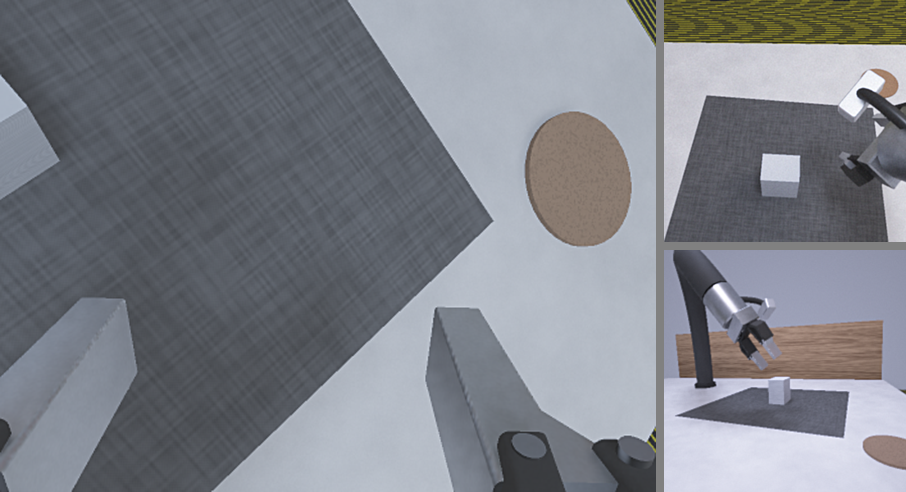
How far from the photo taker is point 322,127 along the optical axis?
25.6 centimetres

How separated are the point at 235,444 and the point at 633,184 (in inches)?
11.96

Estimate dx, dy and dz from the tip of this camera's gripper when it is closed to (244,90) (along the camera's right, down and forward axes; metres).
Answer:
(-0.030, -0.098, 0.129)

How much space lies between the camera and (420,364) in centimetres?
26.7

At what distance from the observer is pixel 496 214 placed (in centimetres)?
29.3

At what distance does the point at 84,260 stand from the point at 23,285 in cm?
2.4

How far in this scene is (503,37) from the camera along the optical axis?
1.000 ft

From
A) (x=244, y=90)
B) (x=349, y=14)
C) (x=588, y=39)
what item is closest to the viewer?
(x=244, y=90)

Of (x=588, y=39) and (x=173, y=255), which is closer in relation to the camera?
(x=173, y=255)

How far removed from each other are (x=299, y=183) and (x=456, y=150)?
9.8cm

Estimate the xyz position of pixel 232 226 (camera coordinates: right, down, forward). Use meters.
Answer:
(-0.045, -0.009, 0.235)

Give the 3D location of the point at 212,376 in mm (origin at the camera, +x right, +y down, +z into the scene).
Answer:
(-53, 60, 227)

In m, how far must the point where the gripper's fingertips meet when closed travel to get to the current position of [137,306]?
0.128

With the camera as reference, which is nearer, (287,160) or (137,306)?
(137,306)

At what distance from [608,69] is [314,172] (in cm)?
23.0

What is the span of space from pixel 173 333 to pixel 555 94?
0.271m

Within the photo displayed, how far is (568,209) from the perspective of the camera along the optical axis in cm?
30.8

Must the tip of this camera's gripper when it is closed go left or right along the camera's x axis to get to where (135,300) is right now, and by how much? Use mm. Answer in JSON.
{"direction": "left", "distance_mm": 74}

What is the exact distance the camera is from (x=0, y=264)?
200mm

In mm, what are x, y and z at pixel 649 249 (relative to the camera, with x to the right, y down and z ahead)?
(220, 3, 338)

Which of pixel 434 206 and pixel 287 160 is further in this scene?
pixel 434 206

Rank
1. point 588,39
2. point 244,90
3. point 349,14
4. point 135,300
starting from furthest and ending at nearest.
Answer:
point 588,39
point 349,14
point 244,90
point 135,300

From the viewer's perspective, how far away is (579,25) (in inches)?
12.96

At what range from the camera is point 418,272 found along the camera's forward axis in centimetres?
27.0

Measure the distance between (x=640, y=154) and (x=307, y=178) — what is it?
0.804 ft

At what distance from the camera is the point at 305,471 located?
0.786 ft
